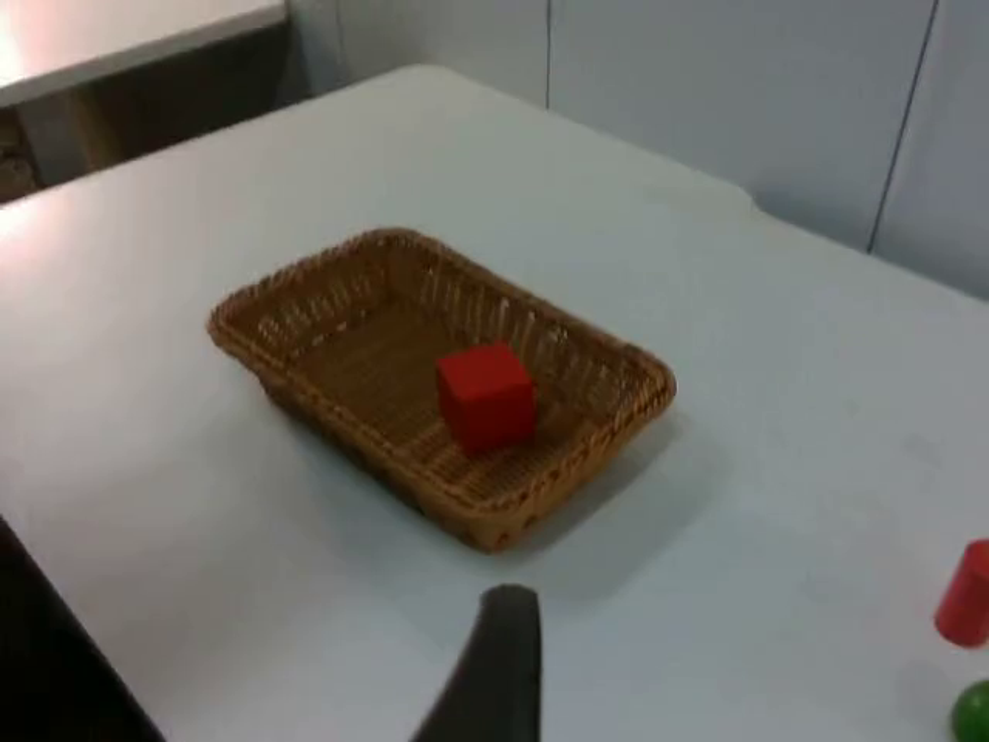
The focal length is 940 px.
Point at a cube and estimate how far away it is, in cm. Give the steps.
Location: (487, 396)
Edge pixels: (472, 346), (502, 447)
Span in the image = sqrt((502 - 472)^2 + (447 - 346)^2) = 105 px
Physical span: about 6.9 cm
Depth = focal length * physical span / span in the image = 940 * 6.9 / 105 = 61.8 cm
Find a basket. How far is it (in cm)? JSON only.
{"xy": [295, 279], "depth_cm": 69.7}
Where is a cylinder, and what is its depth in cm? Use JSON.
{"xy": [966, 591], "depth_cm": 48.7}
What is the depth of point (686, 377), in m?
0.693
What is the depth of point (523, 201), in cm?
90.6
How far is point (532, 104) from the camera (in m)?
1.085
